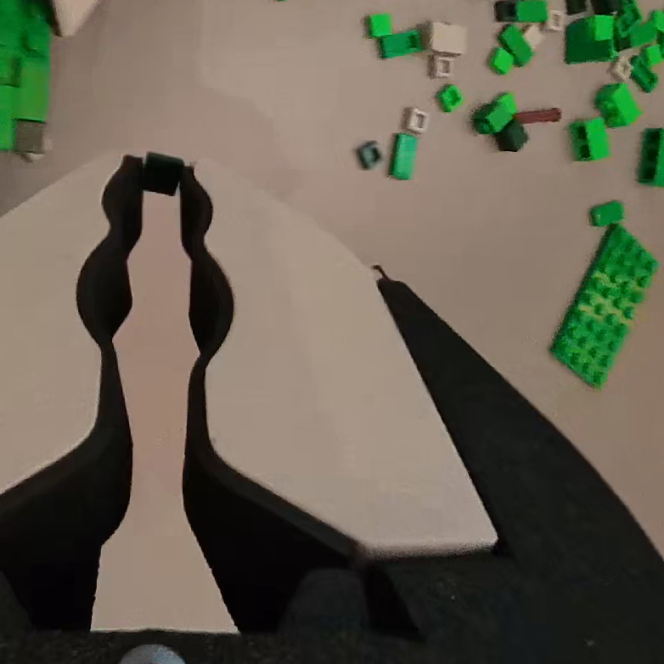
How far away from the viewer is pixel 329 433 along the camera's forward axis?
7.8cm

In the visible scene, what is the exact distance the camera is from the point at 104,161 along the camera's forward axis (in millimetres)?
111

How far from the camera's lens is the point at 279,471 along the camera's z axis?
0.073 m

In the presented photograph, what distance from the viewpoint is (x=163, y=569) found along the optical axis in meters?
0.230

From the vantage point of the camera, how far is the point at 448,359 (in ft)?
0.295

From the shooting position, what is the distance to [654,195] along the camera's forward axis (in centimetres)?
34.2

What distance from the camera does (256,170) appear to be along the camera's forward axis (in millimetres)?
225

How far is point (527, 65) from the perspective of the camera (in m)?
0.288

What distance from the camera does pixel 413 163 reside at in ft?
0.862

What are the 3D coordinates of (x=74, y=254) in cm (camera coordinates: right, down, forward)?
(-3.7, -1.1, 9.2)
